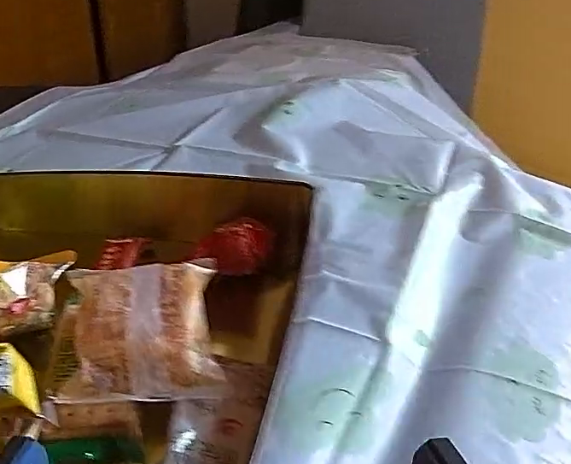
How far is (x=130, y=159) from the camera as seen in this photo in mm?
474

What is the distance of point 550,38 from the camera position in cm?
83.2

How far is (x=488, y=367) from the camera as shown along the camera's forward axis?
0.262m

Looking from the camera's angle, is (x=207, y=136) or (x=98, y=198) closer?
(x=98, y=198)

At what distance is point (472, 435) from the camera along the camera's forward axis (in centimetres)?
22.5

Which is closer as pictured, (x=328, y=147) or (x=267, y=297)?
(x=267, y=297)

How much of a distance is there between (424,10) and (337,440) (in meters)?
0.911

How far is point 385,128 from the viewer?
0.523m

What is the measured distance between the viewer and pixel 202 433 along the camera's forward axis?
0.655 feet

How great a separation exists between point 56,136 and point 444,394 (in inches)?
18.75

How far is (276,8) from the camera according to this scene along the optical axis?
113.4cm

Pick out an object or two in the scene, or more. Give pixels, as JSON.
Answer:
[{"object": "clear cracker pack", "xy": [139, 333]}]

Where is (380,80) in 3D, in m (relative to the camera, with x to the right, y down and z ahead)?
(0.119, -0.188, 0.627)

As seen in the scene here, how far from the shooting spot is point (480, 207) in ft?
1.312

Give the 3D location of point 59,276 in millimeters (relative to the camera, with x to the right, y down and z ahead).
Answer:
(-147, 27, 320)

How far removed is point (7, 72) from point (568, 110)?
43.96 inches

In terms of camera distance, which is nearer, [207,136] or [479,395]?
[479,395]

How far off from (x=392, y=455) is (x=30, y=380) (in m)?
0.162
